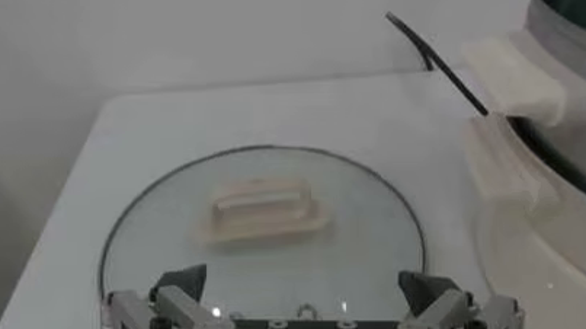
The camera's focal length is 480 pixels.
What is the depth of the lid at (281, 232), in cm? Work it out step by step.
True size ≈ 28.1 cm
Edge pixels: (113, 229), (423, 235)
Size in the image = sqrt((423 - 113)^2 + (235 - 229)^2) = 310 px
Depth = focal length * true size / size in the image = 480 * 28.1 / 310 = 43.5 cm
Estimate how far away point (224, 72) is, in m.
0.643
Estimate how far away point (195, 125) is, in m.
0.576
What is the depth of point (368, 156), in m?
0.516
